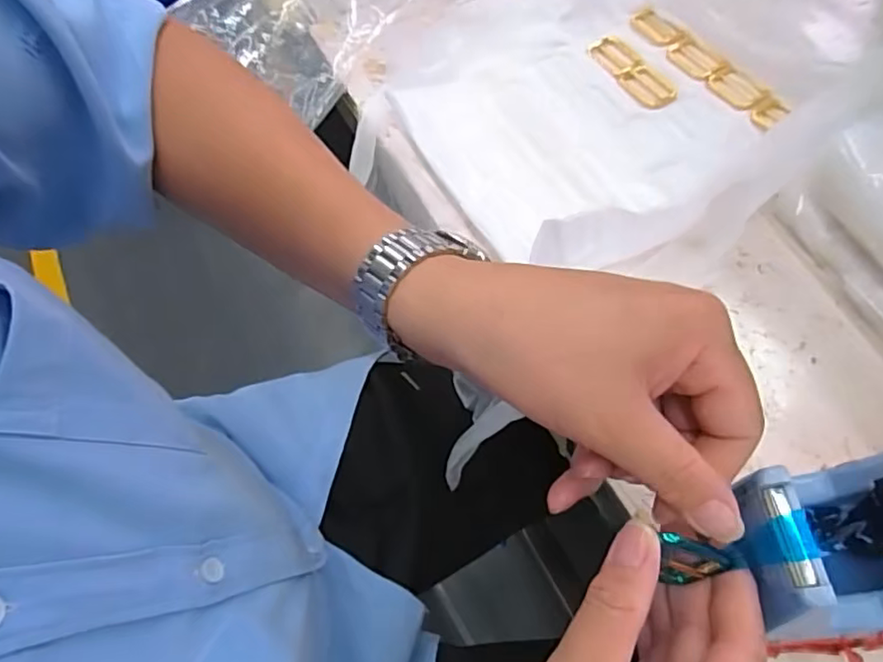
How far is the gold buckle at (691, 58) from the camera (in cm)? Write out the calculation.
Edges: (666, 48), (710, 79)
Real span ≈ 4.4 cm
Apparent span = sqrt((710 - 666)^2 + (79 - 48)^2) = 54 px
Focal length ≈ 600 px
Distance = focal length * real span / apparent span = 600 * 4.4 / 54 = 48.9 cm
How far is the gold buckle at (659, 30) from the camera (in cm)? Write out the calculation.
Edges: (635, 13), (678, 43)
Real span ≈ 4.5 cm
Apparent span = sqrt((678 - 635)^2 + (43 - 13)^2) = 52 px
Distance = focal length * real span / apparent span = 600 * 4.5 / 52 = 51.9 cm
